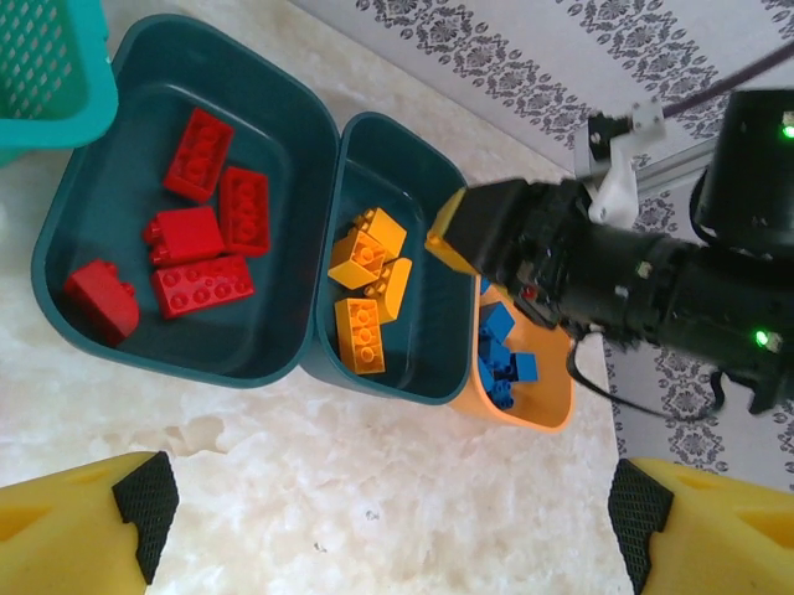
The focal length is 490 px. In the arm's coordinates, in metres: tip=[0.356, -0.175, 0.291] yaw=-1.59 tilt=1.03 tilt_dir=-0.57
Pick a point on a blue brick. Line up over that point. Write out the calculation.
Blue brick: pixel (498, 322)
Where the gripper would land: (87, 479)
Offset right in the image ≈ 0.346 m
Offset up in the image ≈ 0.164 m
Image right, in the arm's axes = (cos(yaw), sin(yaw)) = (cos(-1.59), sin(-1.59)) = (-0.019, -1.000)
Image up, in the arm's axes = (-sin(yaw), cos(yaw)) = (1.000, -0.019)
Move = offset right · image right + offset up · image up = 0.346 · (-0.019, -1.000) + 0.164 · (1.000, -0.019) = (0.157, -0.349) m
New position = tip + move = (0.356, -0.175) + (0.157, -0.349) = (0.513, -0.524) m
Distance to move = √(0.157² + (-0.349)²) = 0.383 m
Lined up already (within 0.02 m)? 0.383 ≥ 0.02, so no
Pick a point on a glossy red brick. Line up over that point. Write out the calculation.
Glossy red brick: pixel (194, 172)
Where the gripper would land: (87, 479)
Offset right in the image ≈ 0.022 m
Offset up in the image ≈ 0.213 m
Image right, in the arm's axes = (cos(yaw), sin(yaw)) = (cos(-1.59), sin(-1.59)) = (-0.019, -1.000)
Image up, in the arm's axes = (-sin(yaw), cos(yaw)) = (1.000, -0.019)
Move = offset right · image right + offset up · image up = 0.022 · (-0.019, -1.000) + 0.213 · (1.000, -0.019) = (0.213, -0.026) m
New position = tip + move = (0.356, -0.175) + (0.213, -0.026) = (0.569, -0.201) m
Distance to move = √(0.213² + (-0.026)²) = 0.215 m
Lined up already (within 0.02 m)? 0.215 ≥ 0.02, so no
